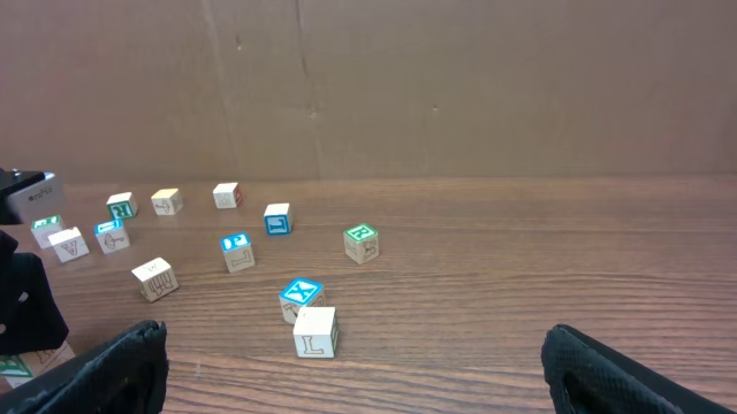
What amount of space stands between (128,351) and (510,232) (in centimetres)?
44.2

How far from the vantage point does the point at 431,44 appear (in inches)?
20.95

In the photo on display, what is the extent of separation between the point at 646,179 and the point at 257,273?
57.6 cm

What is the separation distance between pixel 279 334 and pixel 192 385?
0.077 m

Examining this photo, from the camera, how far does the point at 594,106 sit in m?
0.542

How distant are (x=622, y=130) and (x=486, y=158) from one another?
19.8 cm

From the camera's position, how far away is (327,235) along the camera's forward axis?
47.9 cm

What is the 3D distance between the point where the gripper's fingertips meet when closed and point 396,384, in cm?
21.3

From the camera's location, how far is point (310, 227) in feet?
1.642

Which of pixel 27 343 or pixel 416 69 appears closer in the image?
pixel 27 343

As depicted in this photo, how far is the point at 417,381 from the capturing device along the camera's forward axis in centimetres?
28.2

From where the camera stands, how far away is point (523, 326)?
0.323 metres

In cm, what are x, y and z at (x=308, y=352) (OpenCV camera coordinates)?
(-4.7, 12.1, 30.5)

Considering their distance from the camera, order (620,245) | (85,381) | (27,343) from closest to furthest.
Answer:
1. (85,381)
2. (27,343)
3. (620,245)

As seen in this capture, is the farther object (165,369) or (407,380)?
(407,380)

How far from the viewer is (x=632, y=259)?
39.4 cm

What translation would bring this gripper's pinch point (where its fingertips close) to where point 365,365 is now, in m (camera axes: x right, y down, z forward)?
(0.000, 0.093, 0.203)

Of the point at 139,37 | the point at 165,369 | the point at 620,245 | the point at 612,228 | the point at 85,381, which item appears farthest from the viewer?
the point at 139,37

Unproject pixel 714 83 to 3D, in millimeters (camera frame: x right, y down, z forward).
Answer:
(481, -168, 510)

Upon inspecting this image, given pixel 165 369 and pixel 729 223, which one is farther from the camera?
pixel 729 223

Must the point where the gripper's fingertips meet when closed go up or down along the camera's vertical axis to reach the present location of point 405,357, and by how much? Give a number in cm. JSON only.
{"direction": "down", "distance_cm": 8.8}

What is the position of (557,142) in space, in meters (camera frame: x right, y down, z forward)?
(0.296, -0.097, 0.571)

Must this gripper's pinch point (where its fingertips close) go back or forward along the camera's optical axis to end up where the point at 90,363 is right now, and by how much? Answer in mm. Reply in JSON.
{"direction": "back", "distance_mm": 26}

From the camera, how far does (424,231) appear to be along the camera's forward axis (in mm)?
472

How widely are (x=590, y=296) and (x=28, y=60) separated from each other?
901 mm

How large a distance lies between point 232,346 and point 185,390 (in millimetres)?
48

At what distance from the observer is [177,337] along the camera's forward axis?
33.9 centimetres
